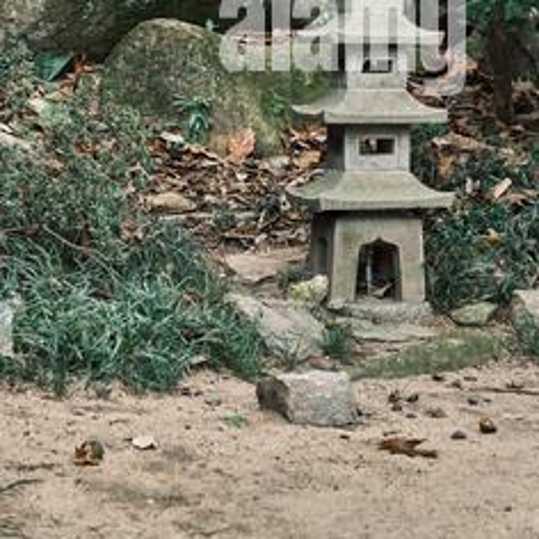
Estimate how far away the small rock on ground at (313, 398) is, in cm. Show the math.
Edges: (256, 395), (356, 401)
Real size ≈ 30.8 cm
Apparent size = √((356 - 256)² + (401 - 395)²) = 100 px
Focal length ≈ 1560 px
Depth = focal length · real size / apparent size = 1560 · 30.8 / 100 = 480.5 cm
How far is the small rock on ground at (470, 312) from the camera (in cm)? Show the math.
Edges: (450, 314), (495, 314)
Real size ≈ 17.5 cm
Apparent size = 495 - 450 = 45 px
Depth = focal length · real size / apparent size = 1560 · 17.5 / 45 = 606.7 cm
